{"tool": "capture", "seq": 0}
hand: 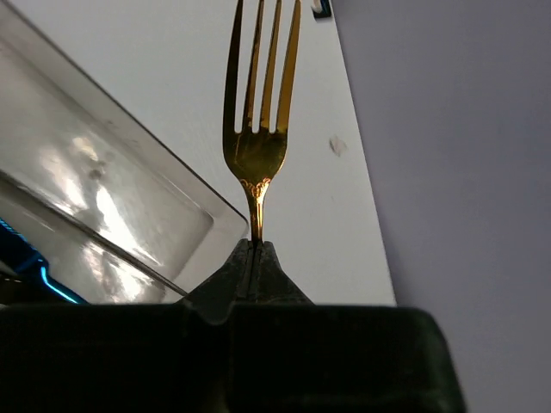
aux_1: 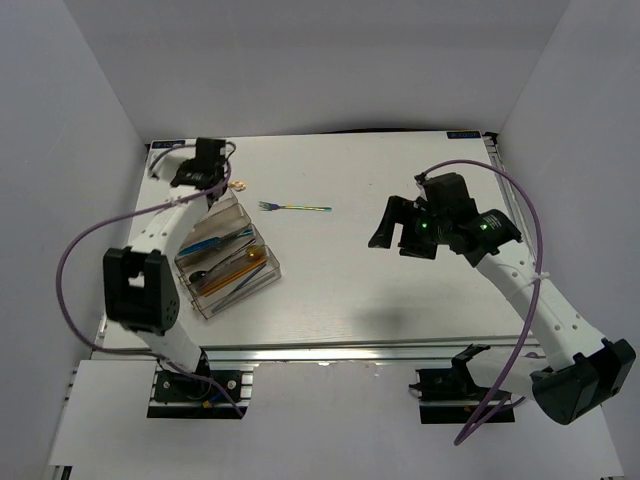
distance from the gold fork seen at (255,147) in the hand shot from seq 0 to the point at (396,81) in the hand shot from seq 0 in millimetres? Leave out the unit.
337
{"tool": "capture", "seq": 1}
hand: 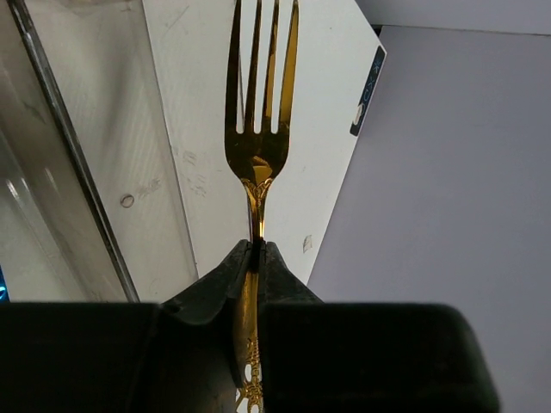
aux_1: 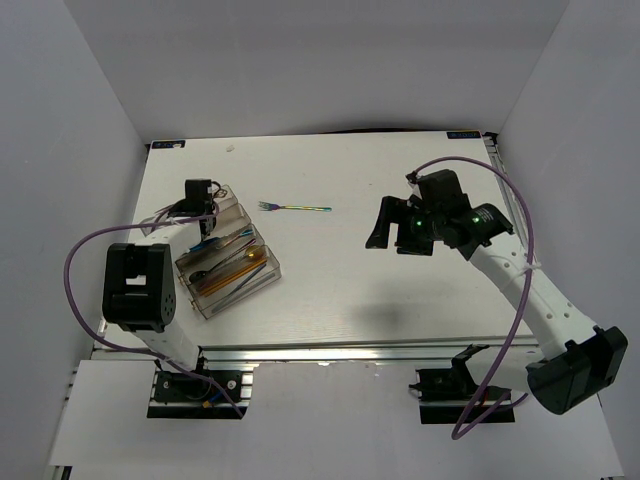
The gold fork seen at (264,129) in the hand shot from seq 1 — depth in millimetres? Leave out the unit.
127
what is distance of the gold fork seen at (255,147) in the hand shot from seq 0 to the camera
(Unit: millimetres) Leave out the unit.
138
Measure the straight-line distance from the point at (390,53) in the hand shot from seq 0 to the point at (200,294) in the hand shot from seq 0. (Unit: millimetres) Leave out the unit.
407
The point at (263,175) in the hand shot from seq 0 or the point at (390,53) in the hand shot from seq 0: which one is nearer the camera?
point at (263,175) in the hand shot from seq 0
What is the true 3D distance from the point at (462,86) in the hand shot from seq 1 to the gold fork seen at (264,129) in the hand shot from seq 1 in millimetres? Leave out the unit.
378
